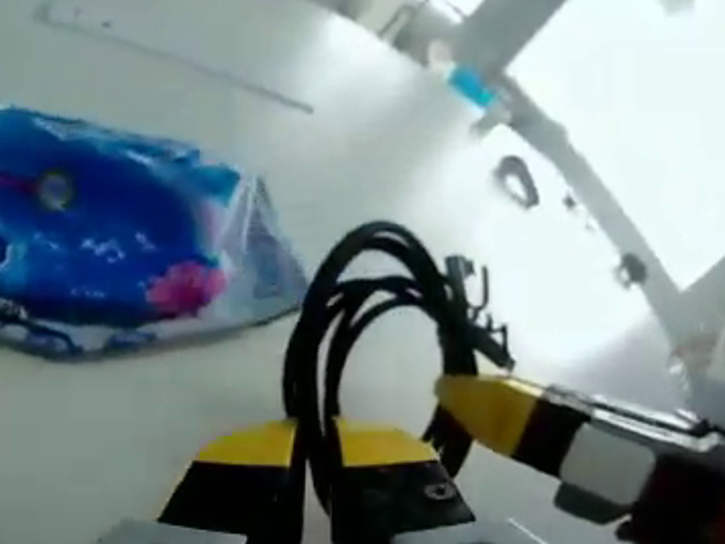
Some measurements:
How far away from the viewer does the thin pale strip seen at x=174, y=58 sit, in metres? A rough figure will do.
0.33

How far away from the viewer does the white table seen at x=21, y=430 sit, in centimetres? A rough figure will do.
11

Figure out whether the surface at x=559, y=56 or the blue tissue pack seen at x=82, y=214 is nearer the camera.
blue tissue pack seen at x=82, y=214

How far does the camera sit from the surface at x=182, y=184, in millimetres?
185

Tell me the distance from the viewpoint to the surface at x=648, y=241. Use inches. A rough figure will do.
72

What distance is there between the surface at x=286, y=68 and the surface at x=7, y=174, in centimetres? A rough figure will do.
41

